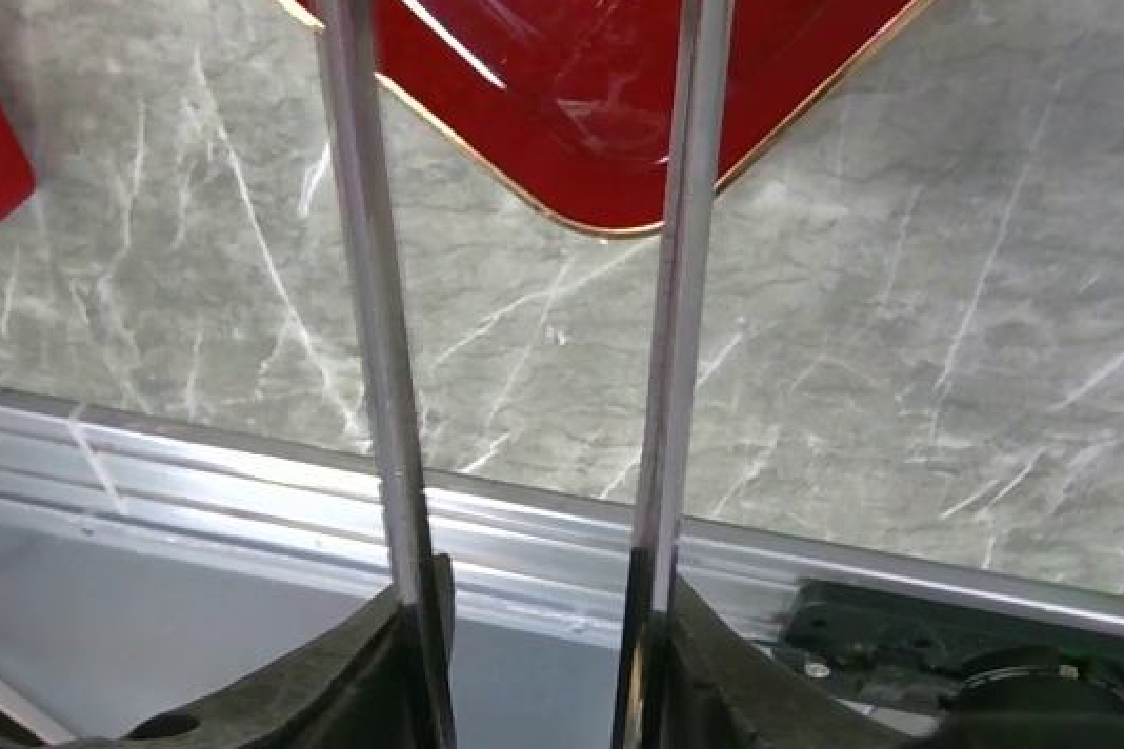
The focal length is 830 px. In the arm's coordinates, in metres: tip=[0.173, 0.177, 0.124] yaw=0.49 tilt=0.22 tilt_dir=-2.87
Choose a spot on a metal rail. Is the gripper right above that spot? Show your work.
Metal rail: at (516, 533)
Spot straight below the gripper: (647, 239)
Error right in the image ≈ -0.045 m
Error up in the image ≈ -0.138 m
Image right, in the arm's axes = (cos(yaw), sin(yaw)) = (cos(0.49), sin(0.49)) = (0.882, 0.471)
Image up, in the arm's axes = (-sin(yaw), cos(yaw)) = (-0.471, 0.882)
Move = error right × image right + error up × image up = -0.045 × (0.882, 0.471) + (-0.138) × (-0.471, 0.882) = (0.025, -0.143) m
Goal = tip + move = (0.173, 0.177) + (0.025, -0.143) = (0.198, 0.034) m
Distance to move = √(0.025² + (-0.143)²) = 0.145 m
Lined up (within 0.02 m)? 0.145 ≥ 0.02, so no
